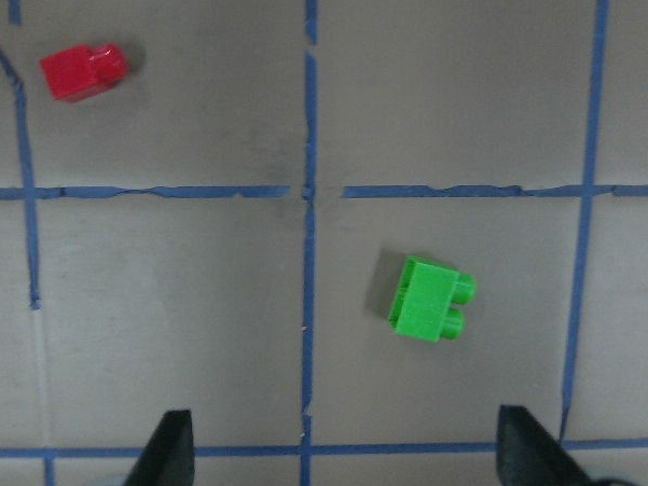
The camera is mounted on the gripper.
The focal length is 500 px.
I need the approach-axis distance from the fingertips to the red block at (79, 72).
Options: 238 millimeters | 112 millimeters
238 millimeters
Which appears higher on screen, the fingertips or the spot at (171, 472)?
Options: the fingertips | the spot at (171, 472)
the fingertips
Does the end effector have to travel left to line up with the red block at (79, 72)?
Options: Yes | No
Yes
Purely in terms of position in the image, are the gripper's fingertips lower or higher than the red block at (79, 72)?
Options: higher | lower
lower
